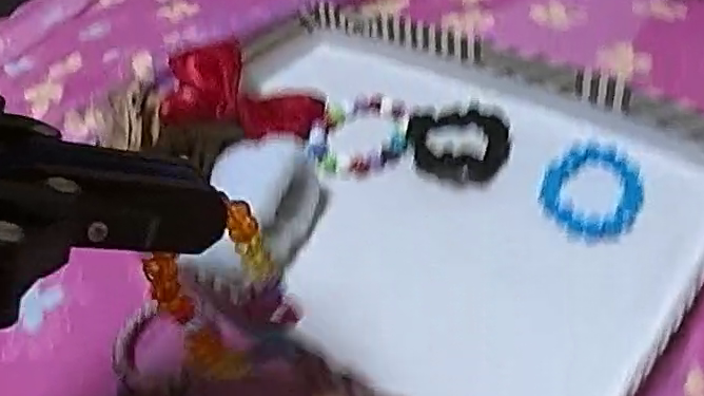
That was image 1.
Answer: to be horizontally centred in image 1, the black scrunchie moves left.
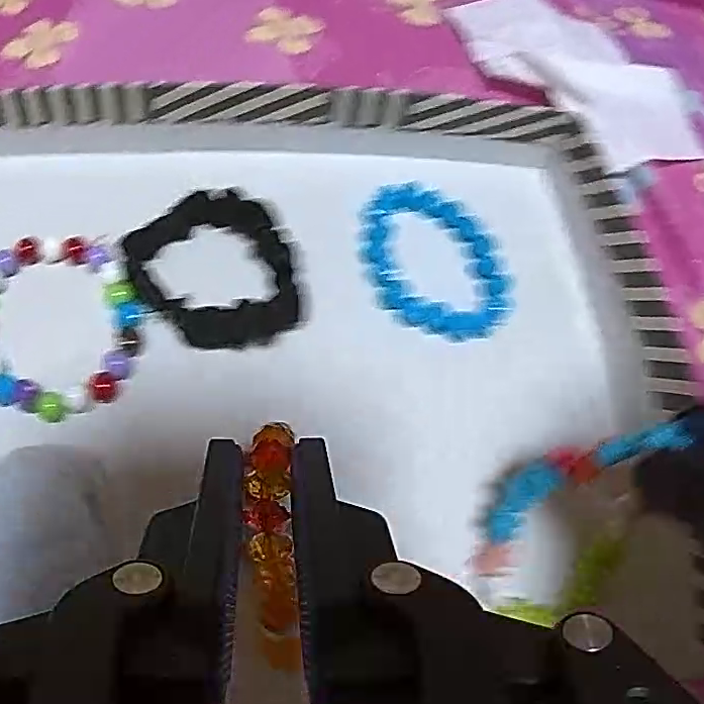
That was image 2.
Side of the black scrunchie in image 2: left.
